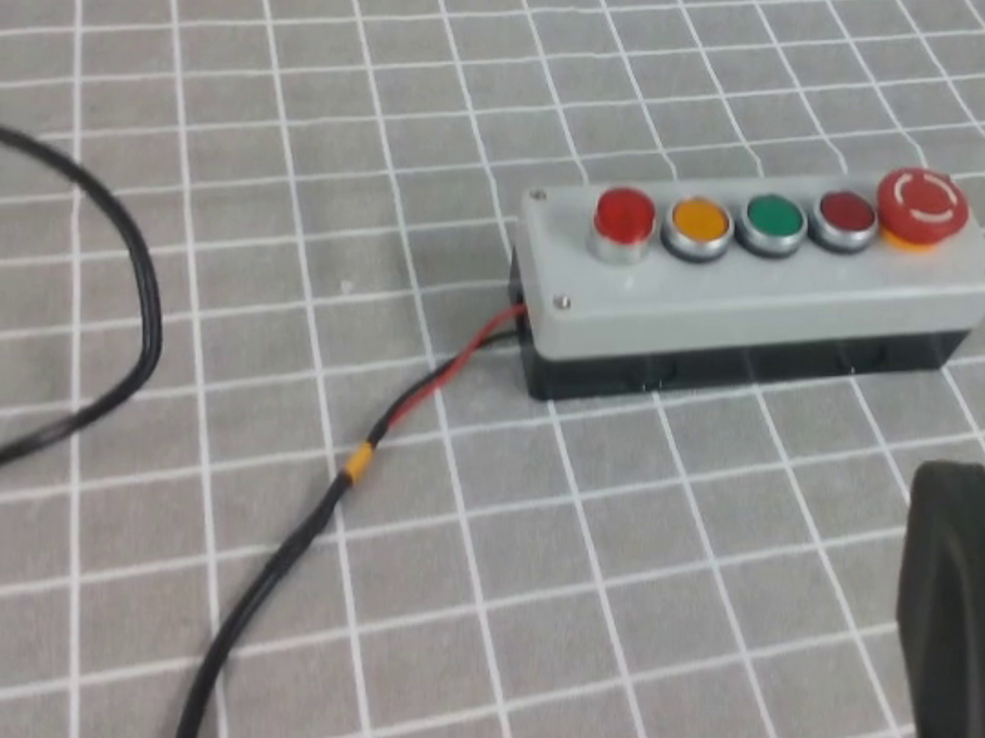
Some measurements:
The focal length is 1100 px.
Could you tell me the width of the red button at [923, 207] (cm)? Reply in plain English.
Answer:
The red button at [923, 207]: about 3.7 cm.
For this image, determine the depth of the red button at [923, 207]. Give it in cm. Reply in plain English.
Answer:
Around 46.6 cm.
